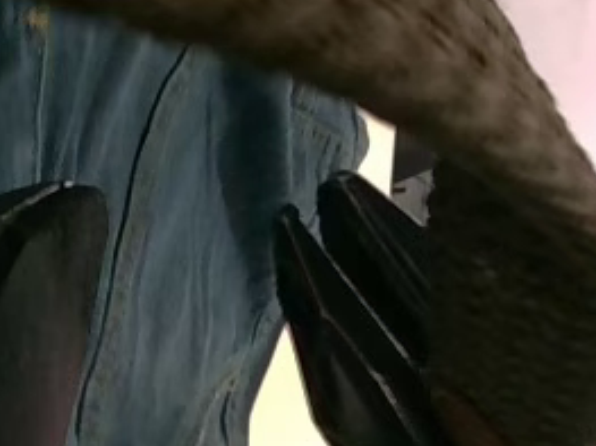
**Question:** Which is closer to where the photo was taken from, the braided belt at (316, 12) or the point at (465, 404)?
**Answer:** the braided belt at (316, 12)

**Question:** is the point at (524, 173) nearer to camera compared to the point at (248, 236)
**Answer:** yes

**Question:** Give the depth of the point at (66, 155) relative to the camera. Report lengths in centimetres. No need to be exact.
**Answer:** 26 centimeters

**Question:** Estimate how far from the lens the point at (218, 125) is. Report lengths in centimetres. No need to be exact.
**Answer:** 39 centimeters

